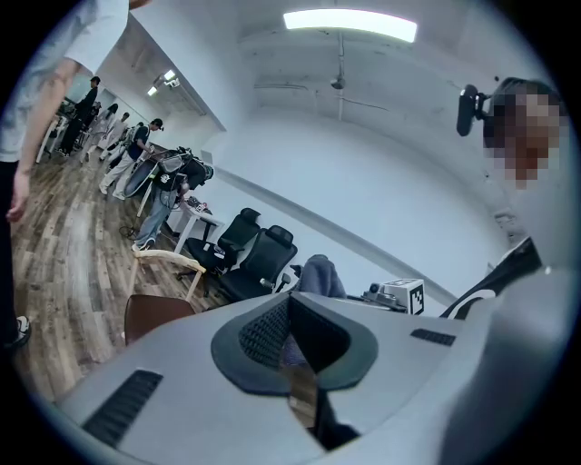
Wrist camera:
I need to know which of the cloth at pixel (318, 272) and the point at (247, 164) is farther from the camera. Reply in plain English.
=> In terms of distance to the camera, between the cloth at pixel (318, 272) and the point at (247, 164) the larger belongs to the point at (247, 164).
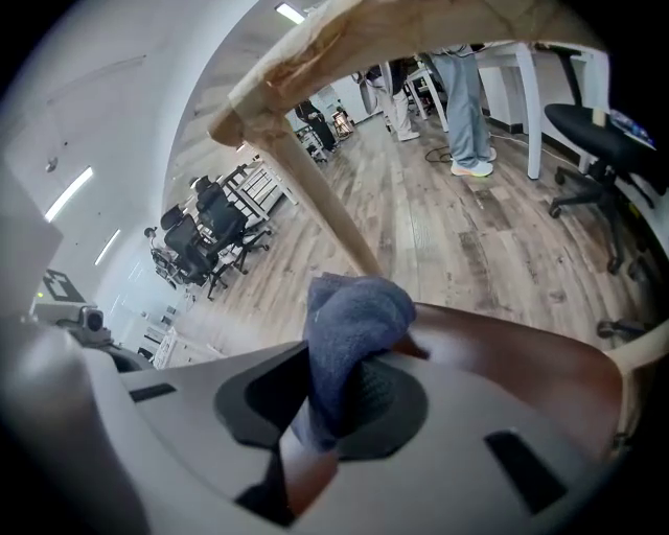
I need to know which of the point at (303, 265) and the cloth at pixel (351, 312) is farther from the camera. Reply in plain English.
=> In terms of distance to the camera, between the point at (303, 265) and the cloth at pixel (351, 312) the larger belongs to the point at (303, 265).
